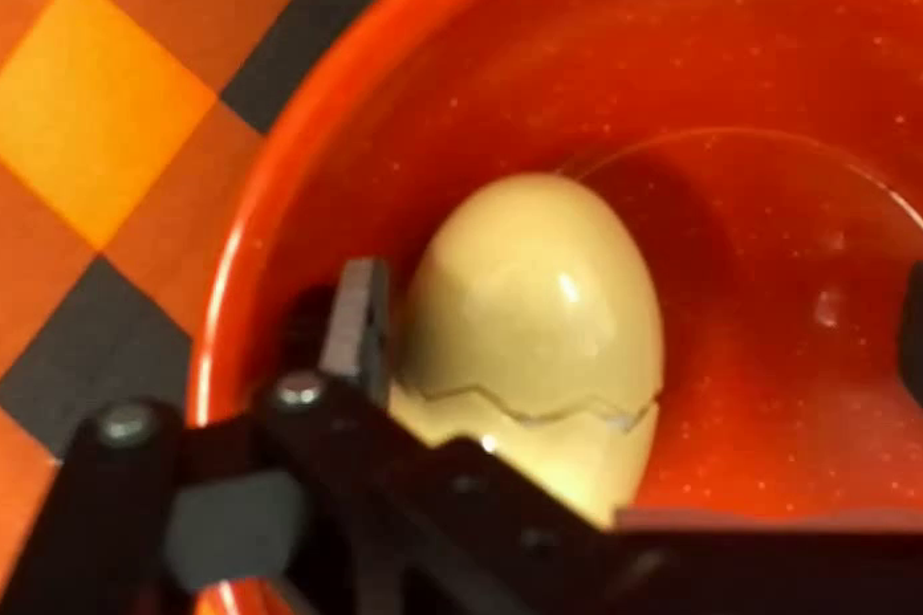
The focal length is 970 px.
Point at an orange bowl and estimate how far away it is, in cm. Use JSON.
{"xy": [873, 55], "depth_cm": 15.4}
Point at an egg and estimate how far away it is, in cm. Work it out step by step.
Location: (531, 346)
Edges: (415, 271), (660, 388)
Size in pixels = √((660 - 415)² + (388 - 271)²) = 272 px
True size ≈ 4.3 cm
Depth = focal length · true size / size in pixels = 970 · 4.3 / 272 = 15.3 cm
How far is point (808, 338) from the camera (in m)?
0.175
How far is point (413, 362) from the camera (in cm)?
15.7
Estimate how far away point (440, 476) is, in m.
0.095
